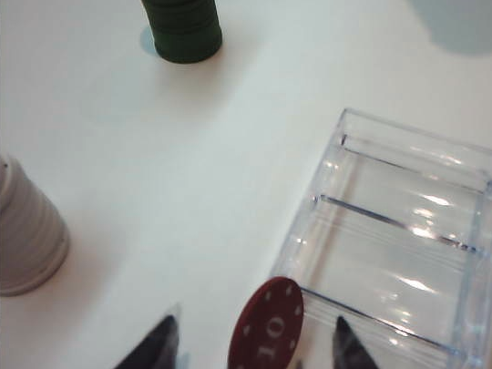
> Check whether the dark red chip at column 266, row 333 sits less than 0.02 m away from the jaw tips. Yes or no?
No.
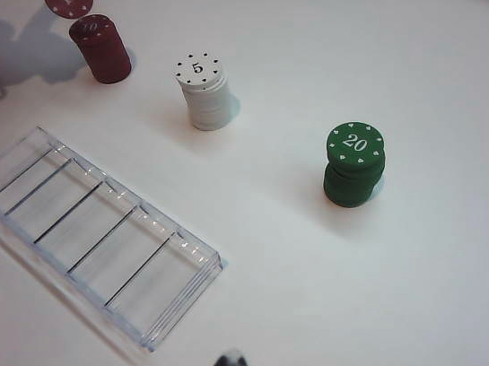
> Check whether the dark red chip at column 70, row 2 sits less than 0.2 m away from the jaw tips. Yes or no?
No.
